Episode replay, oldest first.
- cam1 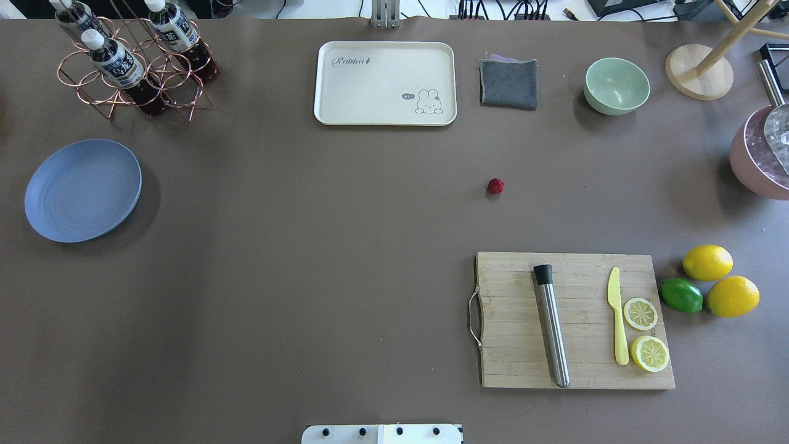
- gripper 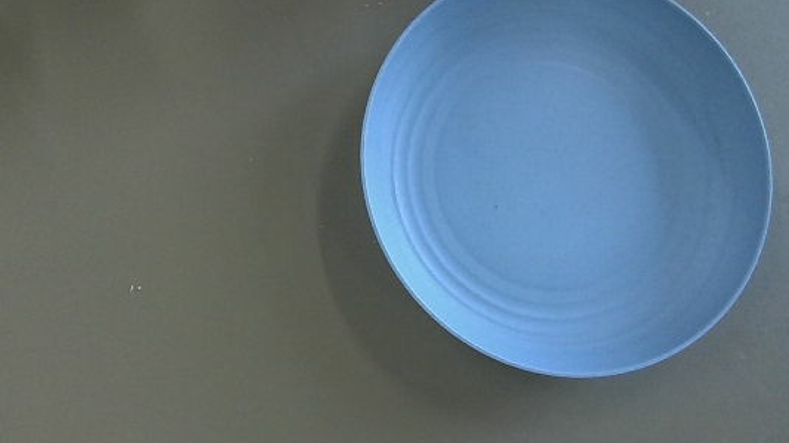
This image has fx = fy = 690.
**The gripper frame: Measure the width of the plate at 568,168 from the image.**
Around 227 millimeters, I'd say.

